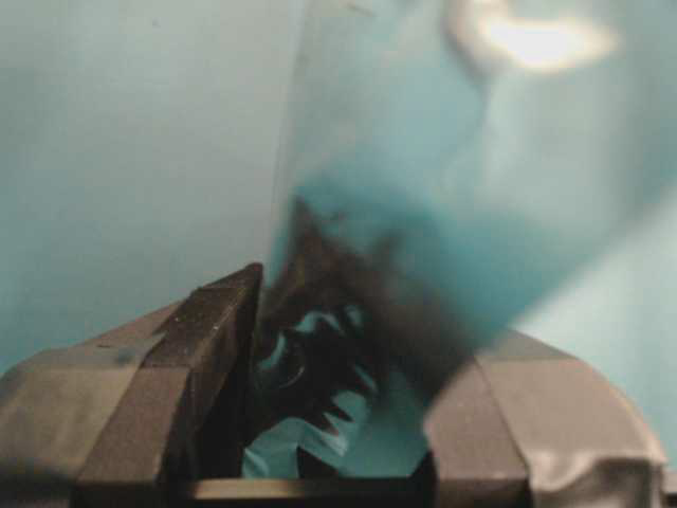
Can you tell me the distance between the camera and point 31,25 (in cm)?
20.1

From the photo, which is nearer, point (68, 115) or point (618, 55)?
point (68, 115)

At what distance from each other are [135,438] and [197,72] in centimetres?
15.1

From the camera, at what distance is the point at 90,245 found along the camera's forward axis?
0.172 meters

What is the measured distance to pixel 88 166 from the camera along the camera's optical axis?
181 mm

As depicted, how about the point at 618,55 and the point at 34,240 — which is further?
the point at 618,55

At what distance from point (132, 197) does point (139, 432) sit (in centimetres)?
11.6

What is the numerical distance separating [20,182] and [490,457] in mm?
152

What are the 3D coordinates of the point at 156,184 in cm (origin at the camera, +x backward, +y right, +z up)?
(-18.2, -4.6, 1.8)

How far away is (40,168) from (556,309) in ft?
0.484

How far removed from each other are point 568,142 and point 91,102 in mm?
147

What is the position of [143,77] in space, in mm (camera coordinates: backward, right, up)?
(-197, -54, 51)

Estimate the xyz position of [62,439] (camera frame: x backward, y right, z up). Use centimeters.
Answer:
(-7.2, -2.8, -2.0)

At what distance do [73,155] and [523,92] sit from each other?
14.1cm

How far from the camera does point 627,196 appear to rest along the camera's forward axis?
0.214m

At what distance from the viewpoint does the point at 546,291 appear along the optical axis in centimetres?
19.1

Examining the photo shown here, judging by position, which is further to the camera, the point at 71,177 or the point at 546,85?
the point at 546,85

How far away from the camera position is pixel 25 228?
0.570 ft

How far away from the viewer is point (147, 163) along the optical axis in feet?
0.605

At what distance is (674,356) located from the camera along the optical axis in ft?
0.631

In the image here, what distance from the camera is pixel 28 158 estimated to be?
0.596ft
